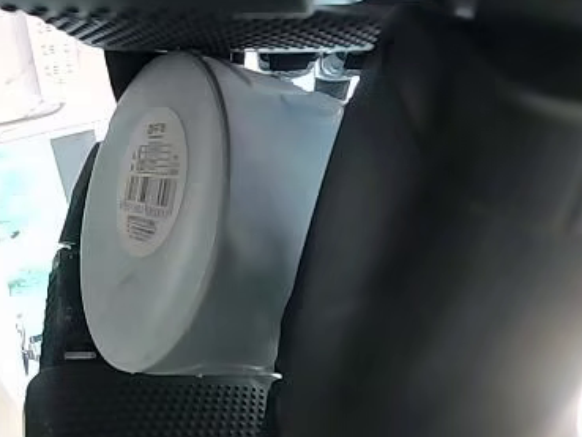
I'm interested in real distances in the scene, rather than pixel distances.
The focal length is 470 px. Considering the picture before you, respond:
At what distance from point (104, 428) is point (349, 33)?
0.117 meters

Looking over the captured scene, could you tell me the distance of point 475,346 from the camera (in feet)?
0.180

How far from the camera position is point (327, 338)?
2.48 inches

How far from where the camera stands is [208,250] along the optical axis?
0.288 ft

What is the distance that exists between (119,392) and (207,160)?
8.9 centimetres

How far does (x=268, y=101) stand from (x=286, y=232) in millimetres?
25

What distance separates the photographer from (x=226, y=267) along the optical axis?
0.090 meters

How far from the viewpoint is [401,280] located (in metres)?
0.055

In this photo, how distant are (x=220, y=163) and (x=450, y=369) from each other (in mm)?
47

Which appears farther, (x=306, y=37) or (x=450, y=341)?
(x=306, y=37)

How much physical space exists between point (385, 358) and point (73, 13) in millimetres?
59

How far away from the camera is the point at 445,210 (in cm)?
5.1

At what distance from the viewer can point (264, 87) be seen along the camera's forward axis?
3.51 inches

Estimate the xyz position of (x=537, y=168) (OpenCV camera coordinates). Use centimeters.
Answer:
(2.2, -0.5, 4.6)

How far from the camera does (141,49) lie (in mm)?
92

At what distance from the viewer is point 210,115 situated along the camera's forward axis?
0.274 feet

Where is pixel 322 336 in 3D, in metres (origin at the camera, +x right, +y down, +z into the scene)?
(0.004, 0.015, 0.064)

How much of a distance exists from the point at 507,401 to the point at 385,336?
0.047 ft

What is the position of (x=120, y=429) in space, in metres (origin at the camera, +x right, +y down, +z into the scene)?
(-0.046, 0.057, 0.129)

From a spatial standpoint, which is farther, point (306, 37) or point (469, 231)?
point (306, 37)
